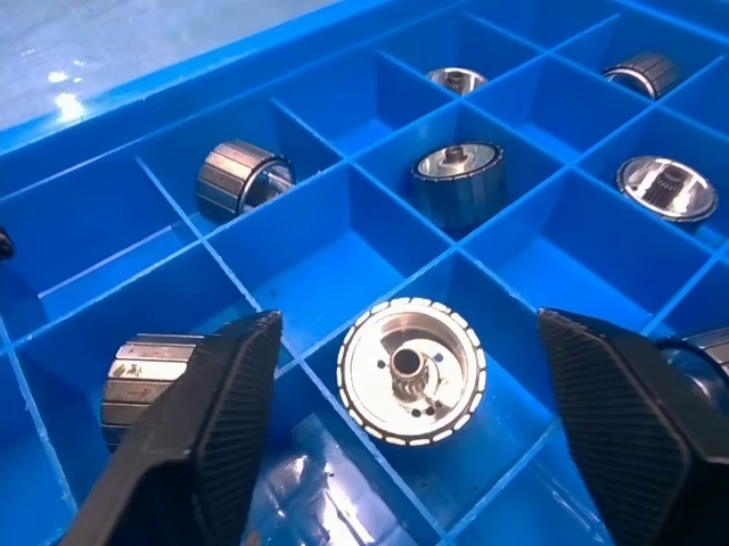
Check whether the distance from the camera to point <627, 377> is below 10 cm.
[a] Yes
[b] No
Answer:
a
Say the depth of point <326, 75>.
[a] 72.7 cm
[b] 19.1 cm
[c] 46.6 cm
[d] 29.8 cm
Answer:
b
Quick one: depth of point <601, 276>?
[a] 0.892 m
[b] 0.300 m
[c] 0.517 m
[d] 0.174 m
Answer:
d
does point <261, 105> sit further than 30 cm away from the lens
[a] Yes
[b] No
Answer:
b
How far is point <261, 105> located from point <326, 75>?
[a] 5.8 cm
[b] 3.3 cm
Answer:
b
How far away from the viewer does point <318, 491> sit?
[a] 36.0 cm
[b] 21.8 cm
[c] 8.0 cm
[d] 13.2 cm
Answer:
d
